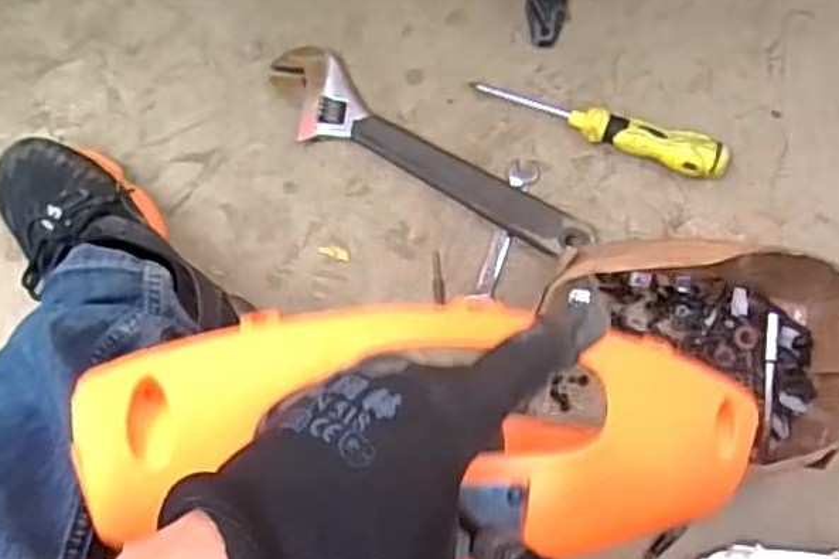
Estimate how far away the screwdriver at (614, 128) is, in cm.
61.6
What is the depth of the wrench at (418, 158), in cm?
63.5
